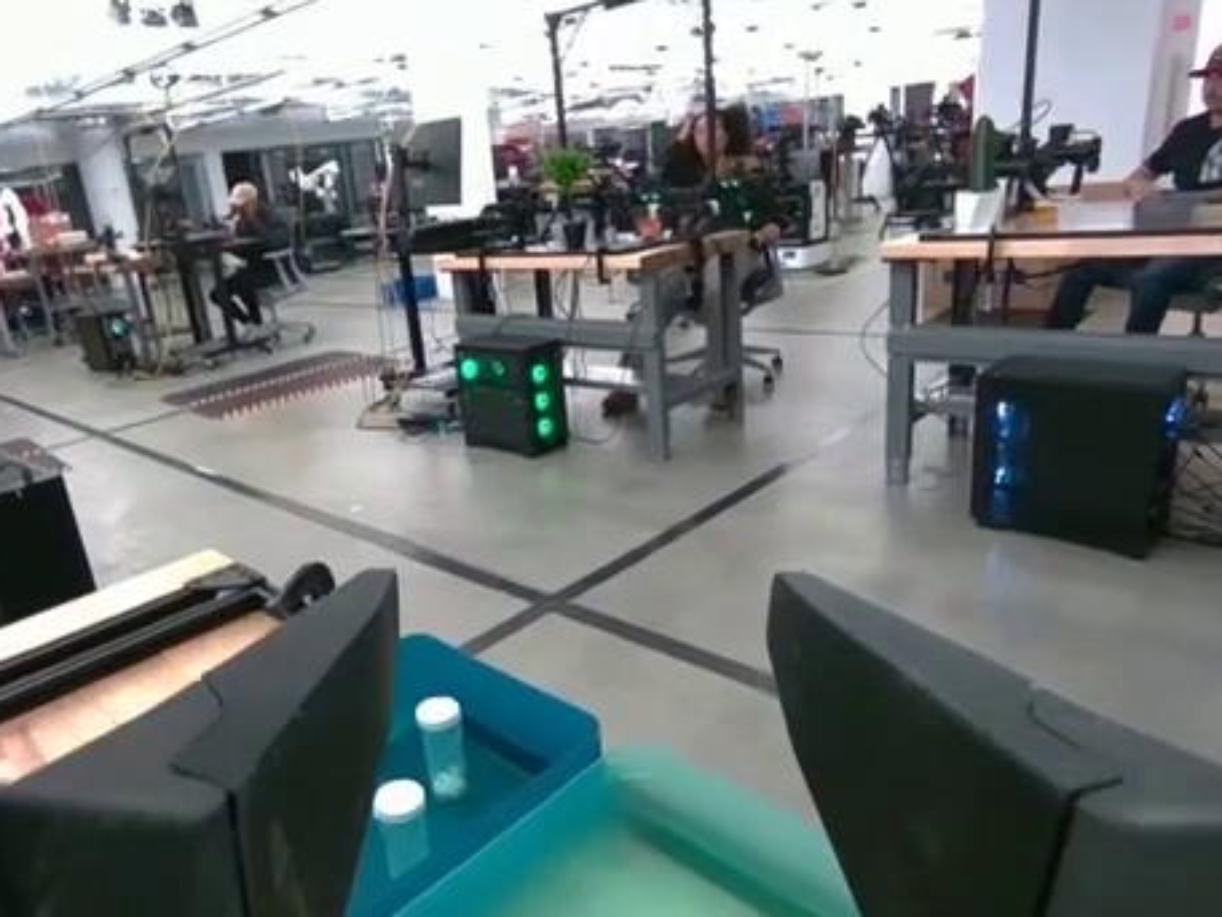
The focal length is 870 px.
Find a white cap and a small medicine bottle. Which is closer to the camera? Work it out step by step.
White cap: at (397, 808), depth ~ 45.4 cm
Small medicine bottle: at (438, 709), depth ~ 53.5 cm
Comparison: 45.4 < 53.5
Answer: white cap
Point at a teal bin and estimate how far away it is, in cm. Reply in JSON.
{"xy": [534, 744], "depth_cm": 54.4}
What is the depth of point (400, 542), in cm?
333.5
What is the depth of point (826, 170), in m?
5.576
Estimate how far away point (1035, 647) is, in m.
2.142
